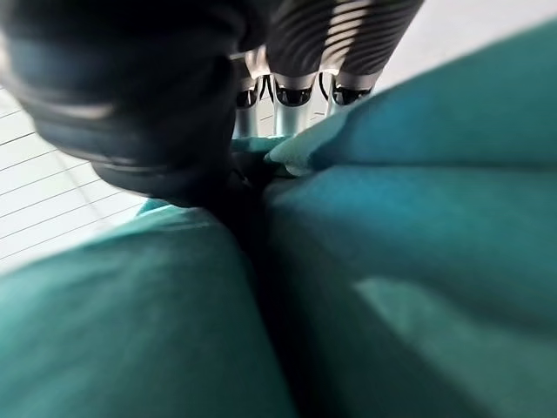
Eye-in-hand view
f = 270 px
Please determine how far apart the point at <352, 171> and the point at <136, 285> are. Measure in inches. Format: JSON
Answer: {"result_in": 2.3}
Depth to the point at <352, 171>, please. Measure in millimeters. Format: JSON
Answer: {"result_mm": 67}
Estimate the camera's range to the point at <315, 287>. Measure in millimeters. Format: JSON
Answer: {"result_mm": 64}
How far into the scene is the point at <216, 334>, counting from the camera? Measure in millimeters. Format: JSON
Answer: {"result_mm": 58}
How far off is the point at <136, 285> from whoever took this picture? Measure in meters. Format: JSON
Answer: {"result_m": 0.064}
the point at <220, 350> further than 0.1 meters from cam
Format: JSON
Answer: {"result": false}
